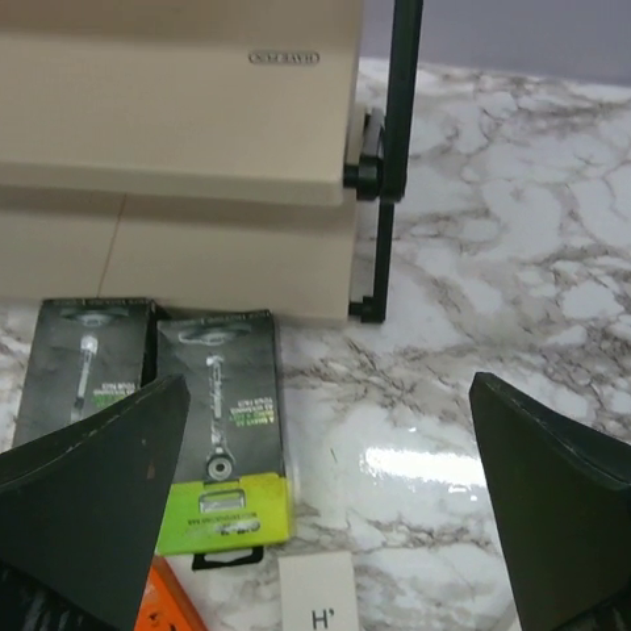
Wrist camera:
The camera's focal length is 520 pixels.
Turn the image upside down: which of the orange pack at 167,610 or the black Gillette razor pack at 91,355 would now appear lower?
The black Gillette razor pack
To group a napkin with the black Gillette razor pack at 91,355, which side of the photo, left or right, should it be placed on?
Left
